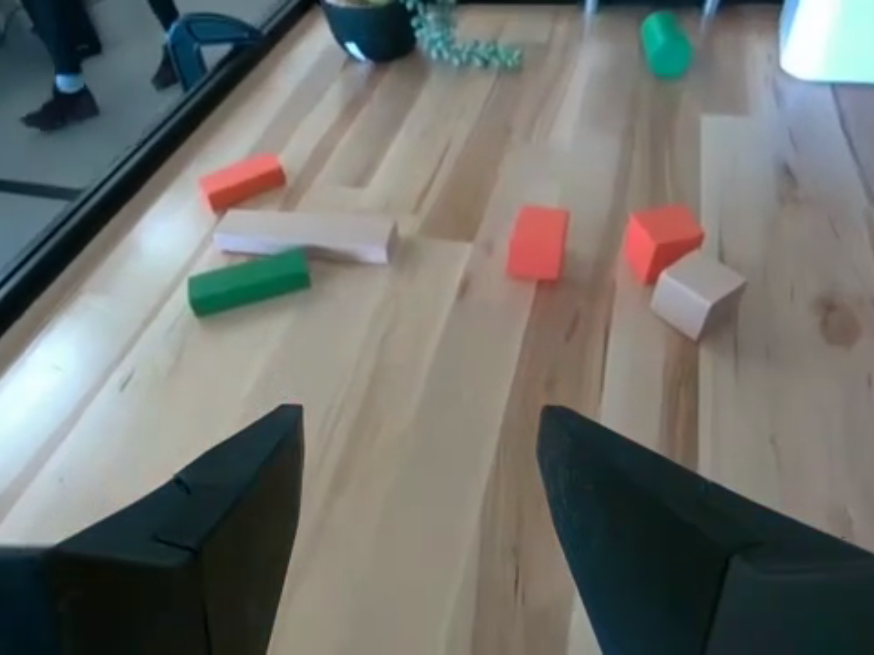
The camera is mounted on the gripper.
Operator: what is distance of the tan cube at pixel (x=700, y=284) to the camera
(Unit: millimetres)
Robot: 295 millimetres
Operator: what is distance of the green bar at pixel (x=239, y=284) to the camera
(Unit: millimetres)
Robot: 362 millimetres
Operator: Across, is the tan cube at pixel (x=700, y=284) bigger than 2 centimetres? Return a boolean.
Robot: True
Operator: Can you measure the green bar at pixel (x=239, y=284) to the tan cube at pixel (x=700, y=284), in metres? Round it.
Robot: 0.26 metres
